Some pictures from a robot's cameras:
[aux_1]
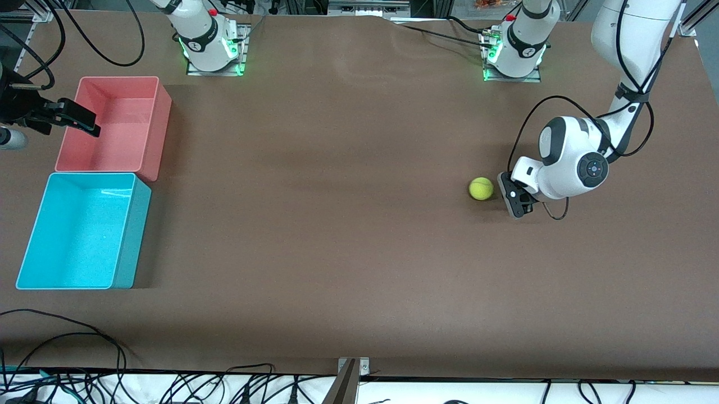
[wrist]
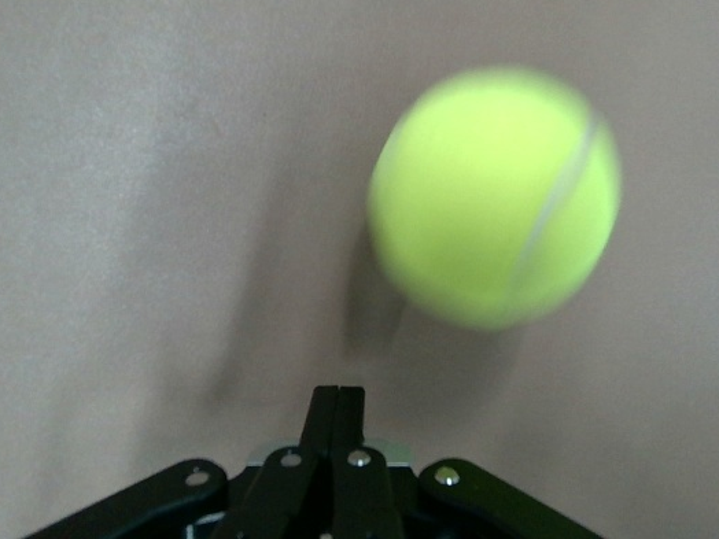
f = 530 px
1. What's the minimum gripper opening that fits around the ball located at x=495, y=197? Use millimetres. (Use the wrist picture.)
60 millimetres
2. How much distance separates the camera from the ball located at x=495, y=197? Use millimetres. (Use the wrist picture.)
123 millimetres
